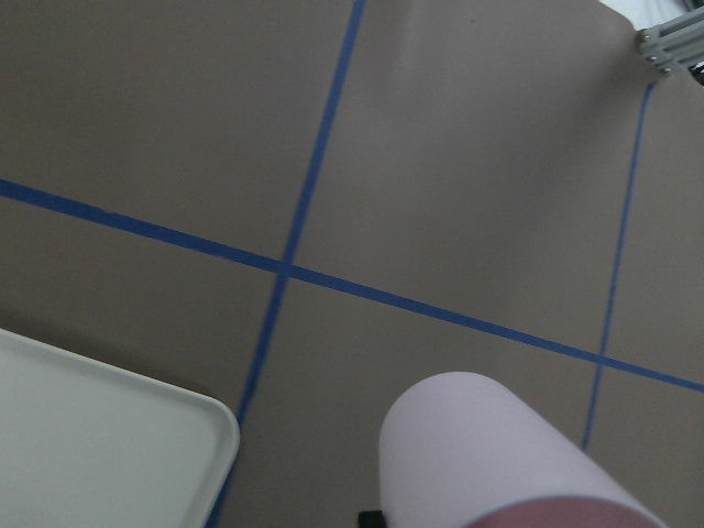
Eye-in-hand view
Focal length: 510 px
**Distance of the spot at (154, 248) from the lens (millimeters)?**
353mm.

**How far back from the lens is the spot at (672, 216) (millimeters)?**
628mm.

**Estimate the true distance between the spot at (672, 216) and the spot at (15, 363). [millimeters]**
689mm.

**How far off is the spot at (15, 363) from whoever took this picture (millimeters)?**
311mm.

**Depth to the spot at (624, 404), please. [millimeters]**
576mm.

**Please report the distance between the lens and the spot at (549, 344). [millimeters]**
524mm.

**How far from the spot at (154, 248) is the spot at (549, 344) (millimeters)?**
390mm.

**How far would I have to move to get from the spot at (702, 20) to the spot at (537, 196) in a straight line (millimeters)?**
302mm.

